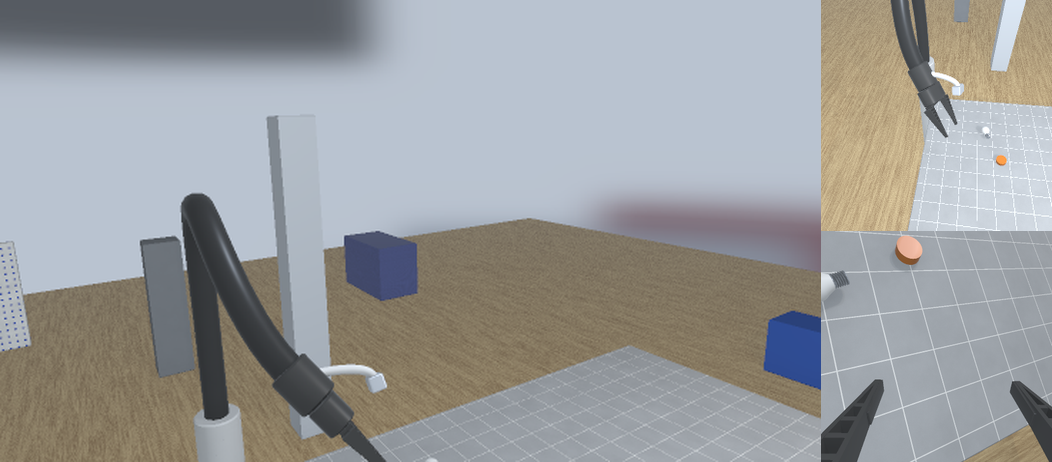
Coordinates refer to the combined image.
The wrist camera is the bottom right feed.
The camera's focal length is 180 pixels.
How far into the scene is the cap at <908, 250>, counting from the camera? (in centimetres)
21.6 centimetres.
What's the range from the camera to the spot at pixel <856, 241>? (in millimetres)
205 millimetres.
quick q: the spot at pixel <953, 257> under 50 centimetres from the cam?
Yes.
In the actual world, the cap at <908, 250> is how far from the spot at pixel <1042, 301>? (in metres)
0.238 metres.
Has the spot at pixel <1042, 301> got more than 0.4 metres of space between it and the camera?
No.
